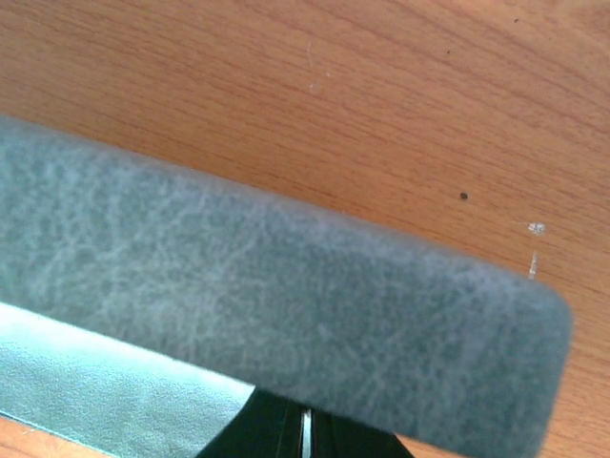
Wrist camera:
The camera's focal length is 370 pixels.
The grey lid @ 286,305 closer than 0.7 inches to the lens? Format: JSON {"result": false}
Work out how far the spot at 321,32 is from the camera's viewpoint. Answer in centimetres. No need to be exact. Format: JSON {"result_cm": 11}
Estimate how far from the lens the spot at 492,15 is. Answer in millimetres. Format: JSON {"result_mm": 110}
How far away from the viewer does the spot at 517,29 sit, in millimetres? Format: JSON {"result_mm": 109}
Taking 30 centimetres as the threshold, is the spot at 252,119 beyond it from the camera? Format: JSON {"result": false}
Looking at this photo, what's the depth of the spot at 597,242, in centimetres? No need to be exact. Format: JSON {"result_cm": 11}
